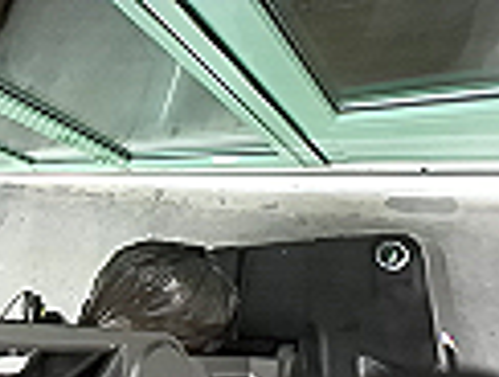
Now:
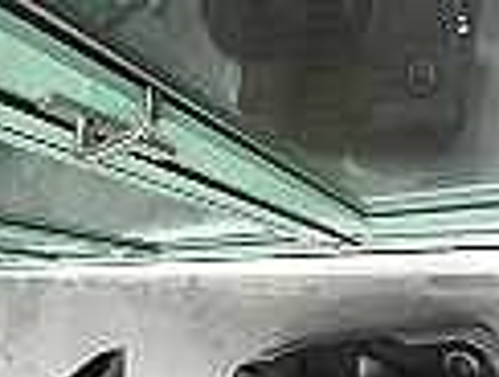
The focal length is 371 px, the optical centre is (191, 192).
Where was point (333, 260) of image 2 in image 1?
[298, 178]
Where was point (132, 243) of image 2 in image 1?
[104, 142]
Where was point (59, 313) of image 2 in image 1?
[26, 217]
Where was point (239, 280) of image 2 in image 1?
[202, 194]
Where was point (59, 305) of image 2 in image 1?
[27, 210]
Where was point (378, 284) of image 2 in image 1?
[336, 204]
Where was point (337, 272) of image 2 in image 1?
[299, 190]
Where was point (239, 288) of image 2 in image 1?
[200, 202]
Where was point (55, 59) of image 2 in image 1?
out of view
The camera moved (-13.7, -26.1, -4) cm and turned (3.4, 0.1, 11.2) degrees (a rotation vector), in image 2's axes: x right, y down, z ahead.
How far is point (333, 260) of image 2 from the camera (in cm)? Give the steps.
Match in image 1: (298, 178)
Lens distortion: small
Corrected for the turn = (298, 178) rotated by (-3.4, -0.1, -11.2) degrees = (294, 179)
Shift in y = 179 - 260 = -81 px
Pixels from centre = 179 - 192 = -13 px
Depth = (focal length * move down - pixels from centre * move ahead) / shift = (371 * (-26.1) - (-13) * (-4)) / (-81) = (-9683.1 - 52) / (-81) = -9735.1 / (-81) = 120.2 cm
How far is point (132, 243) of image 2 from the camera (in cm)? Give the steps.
Match in image 1: (104, 142)
Lens distortion: small
Corrected for the turn = (104, 142) rotated by (-3.4, -0.1, -11.2) degrees = (98, 182)
Shift in y = 182 - 243 = -61 px
Pixels from centre = 182 - 192 = -10 px
Depth = (focal length * move down - pixels from centre * move ahead) / shift = (371 * (-26.1) - (-10) * (-4)) / (-61) = (-9683.1 - 40) / (-61) = -9723.1 / (-61) = 159.4 cm
